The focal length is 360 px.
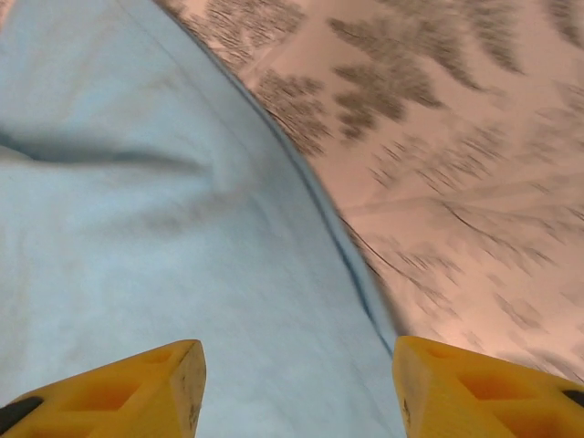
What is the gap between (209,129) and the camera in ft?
0.59

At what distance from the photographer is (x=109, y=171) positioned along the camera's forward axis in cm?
20.9

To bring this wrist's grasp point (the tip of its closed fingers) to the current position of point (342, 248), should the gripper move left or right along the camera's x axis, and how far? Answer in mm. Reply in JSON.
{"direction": "right", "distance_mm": 19}

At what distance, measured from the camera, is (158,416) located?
0.212 ft

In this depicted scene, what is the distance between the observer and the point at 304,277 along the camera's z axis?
6.17 inches

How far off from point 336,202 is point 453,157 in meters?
0.05

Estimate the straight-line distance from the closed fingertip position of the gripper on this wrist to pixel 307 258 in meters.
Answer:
0.07

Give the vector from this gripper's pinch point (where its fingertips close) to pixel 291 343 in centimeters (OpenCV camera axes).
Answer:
(-0.3, 2.0, 6.6)

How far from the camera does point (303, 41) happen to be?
15.5 cm

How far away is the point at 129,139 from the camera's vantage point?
20.5cm

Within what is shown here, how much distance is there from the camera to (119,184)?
0.678 feet

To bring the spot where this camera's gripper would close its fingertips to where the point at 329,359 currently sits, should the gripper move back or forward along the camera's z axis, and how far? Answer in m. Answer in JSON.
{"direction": "forward", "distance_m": 0.058}

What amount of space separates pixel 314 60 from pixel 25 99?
0.23m

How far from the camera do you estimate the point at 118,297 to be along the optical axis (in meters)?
0.21

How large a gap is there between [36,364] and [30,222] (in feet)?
0.33

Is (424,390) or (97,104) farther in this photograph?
(97,104)

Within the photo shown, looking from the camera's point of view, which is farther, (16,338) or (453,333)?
(16,338)

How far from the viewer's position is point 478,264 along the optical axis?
0.13 m

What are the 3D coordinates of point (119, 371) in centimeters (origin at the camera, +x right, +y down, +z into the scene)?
(-3.6, 3.1, 7.3)

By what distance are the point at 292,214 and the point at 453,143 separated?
0.07m

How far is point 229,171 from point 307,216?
47 mm

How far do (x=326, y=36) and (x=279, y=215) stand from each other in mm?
80

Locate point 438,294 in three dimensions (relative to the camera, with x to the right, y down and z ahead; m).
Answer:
(0.053, 0.028, 0.132)

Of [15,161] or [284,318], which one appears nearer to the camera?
[284,318]

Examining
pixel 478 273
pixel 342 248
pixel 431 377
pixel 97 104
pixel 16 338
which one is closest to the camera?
pixel 431 377

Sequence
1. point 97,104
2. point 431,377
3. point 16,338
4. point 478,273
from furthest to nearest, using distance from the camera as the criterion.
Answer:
point 16,338, point 97,104, point 478,273, point 431,377

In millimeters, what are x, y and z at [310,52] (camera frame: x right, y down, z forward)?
(7, -72, 154)
